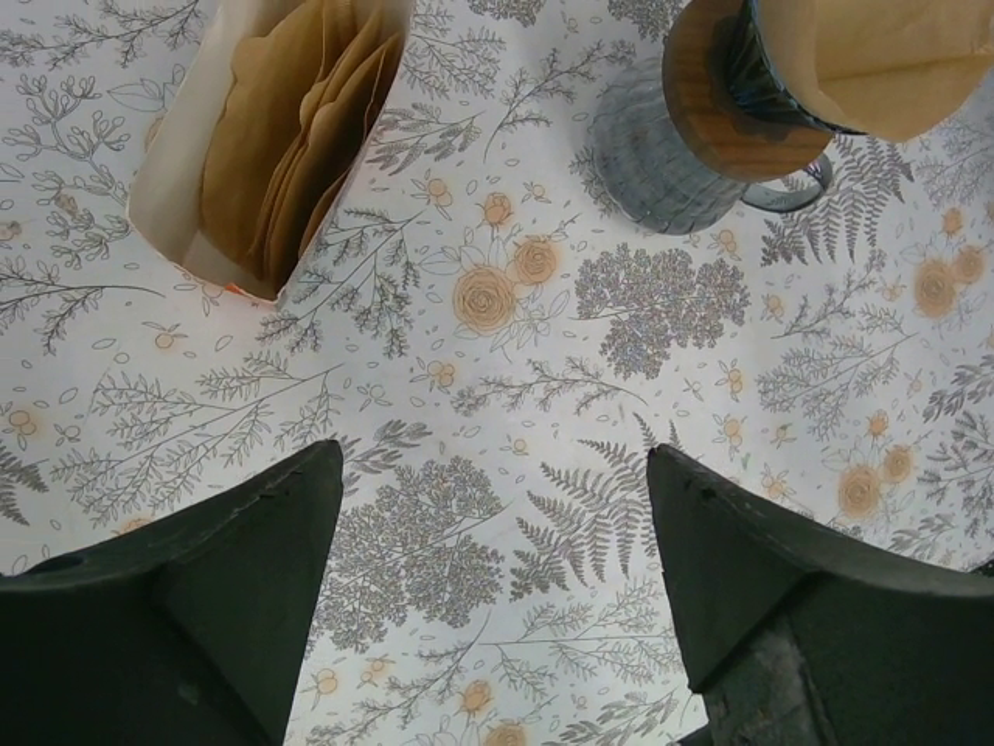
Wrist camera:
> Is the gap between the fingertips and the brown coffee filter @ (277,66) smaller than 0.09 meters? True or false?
false
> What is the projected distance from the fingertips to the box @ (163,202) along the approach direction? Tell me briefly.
About 0.124 meters.
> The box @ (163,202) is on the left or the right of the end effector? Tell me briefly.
My answer: left.
